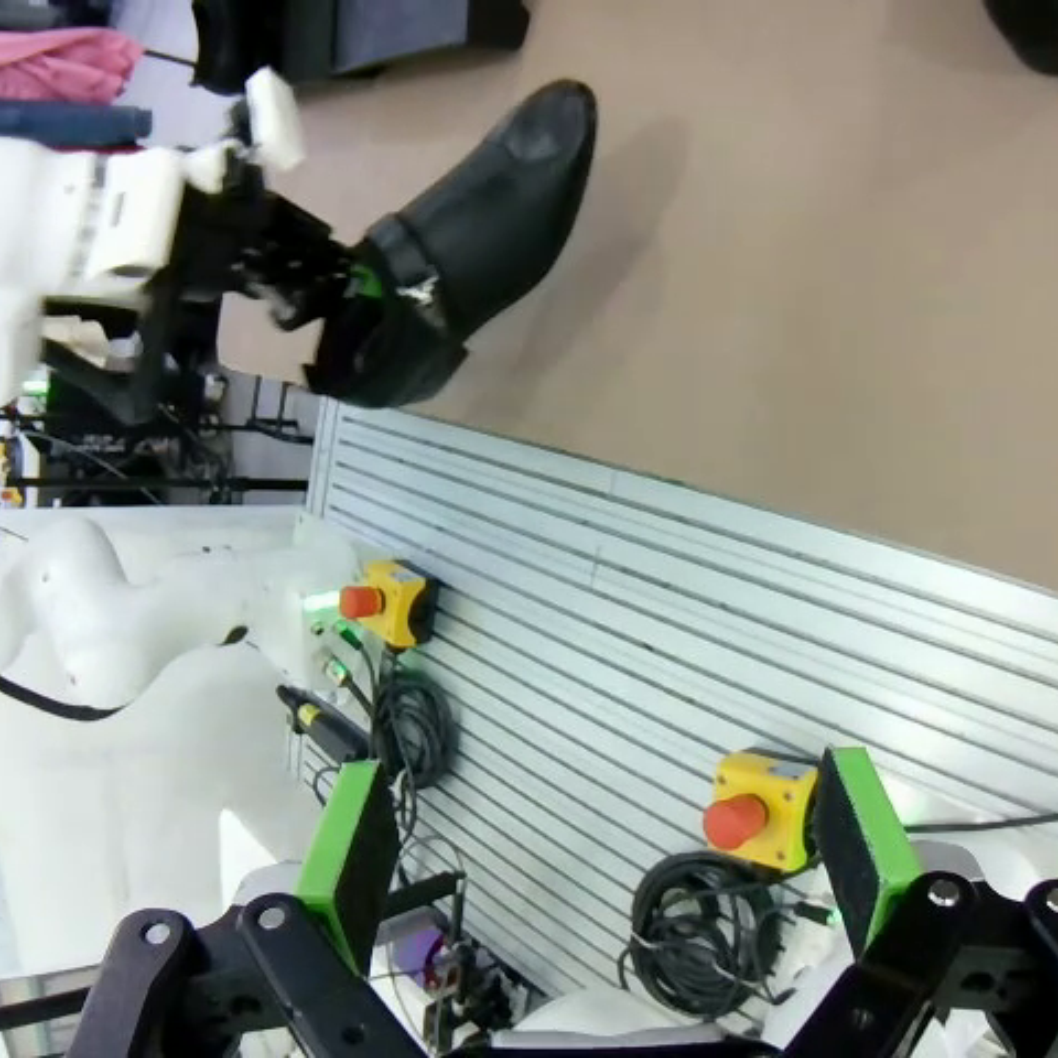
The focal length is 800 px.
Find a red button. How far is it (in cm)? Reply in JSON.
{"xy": [732, 821], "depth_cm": 55.0}
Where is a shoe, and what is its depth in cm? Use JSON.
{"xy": [1056, 34], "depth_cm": 30.4}
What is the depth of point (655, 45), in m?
0.511
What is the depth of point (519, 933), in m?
0.850
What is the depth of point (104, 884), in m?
1.482
